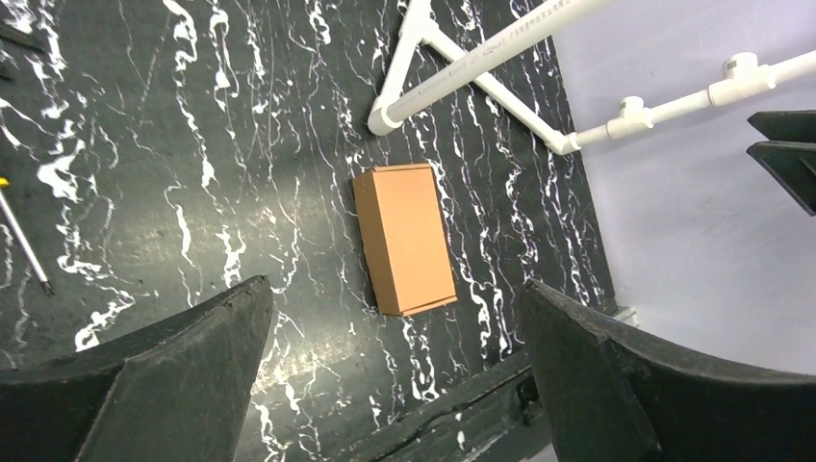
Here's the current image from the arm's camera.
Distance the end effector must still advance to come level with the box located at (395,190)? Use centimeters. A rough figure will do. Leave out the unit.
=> 29
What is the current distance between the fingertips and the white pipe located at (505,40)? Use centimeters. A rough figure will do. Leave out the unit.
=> 30
